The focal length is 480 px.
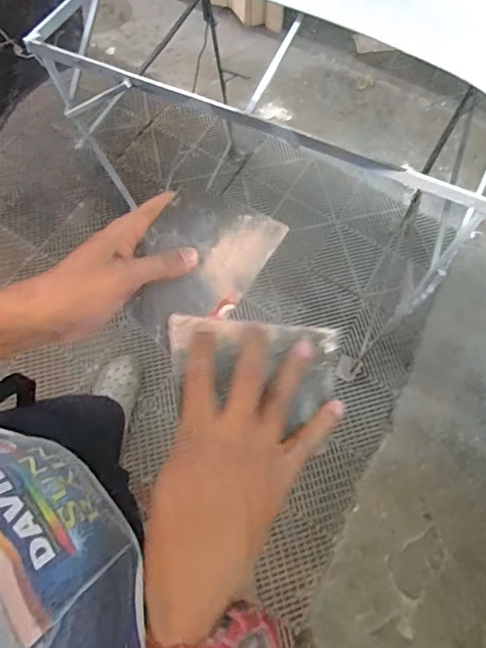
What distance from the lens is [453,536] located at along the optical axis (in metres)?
1.390

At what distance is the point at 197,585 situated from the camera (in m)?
0.347

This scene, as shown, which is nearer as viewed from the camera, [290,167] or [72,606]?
[72,606]

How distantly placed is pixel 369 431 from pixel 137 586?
40.93 inches

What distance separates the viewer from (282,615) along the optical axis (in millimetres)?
1342

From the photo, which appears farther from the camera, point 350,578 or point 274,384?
point 350,578

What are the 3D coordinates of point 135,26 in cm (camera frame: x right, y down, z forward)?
(-45.2, -126.4, 177.6)

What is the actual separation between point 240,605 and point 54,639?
0.366 ft

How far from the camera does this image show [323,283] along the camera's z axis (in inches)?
60.48

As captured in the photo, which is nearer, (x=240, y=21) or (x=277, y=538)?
(x=277, y=538)

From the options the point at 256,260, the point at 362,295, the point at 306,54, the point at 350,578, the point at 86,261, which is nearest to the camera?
the point at 86,261

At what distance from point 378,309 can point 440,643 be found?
0.779m

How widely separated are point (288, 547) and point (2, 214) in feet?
4.263

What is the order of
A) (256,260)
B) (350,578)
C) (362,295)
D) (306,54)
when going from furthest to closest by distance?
(306,54)
(362,295)
(350,578)
(256,260)

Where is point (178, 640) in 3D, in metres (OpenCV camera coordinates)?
(-0.033, 0.167, 0.341)

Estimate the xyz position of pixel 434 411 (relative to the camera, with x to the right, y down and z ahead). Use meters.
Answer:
(0.553, 0.210, 1.430)

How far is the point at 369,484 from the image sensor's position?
55.42 inches

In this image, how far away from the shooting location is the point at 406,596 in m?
1.368

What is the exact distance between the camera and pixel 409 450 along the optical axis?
4.643ft

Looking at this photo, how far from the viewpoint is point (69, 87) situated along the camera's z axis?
0.758 meters

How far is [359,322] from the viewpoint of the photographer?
1.503 metres

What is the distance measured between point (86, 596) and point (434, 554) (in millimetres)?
1207

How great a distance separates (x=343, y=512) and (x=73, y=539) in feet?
3.591
